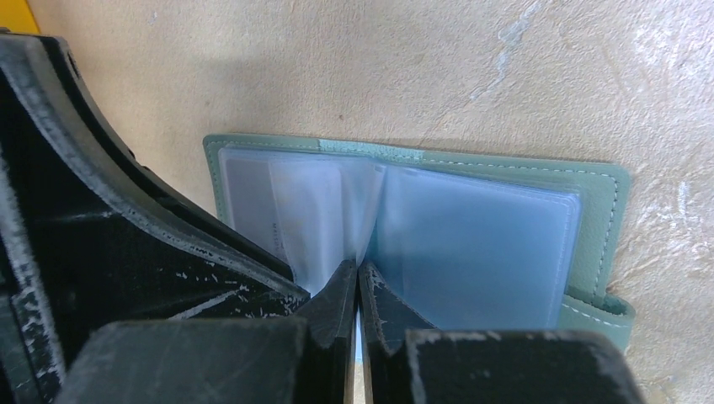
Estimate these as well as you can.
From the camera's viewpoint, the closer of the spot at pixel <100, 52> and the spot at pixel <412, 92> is the spot at pixel <412, 92>.
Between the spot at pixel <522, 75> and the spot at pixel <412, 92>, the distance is 34 millimeters.
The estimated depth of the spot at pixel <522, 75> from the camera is 106 millimeters.
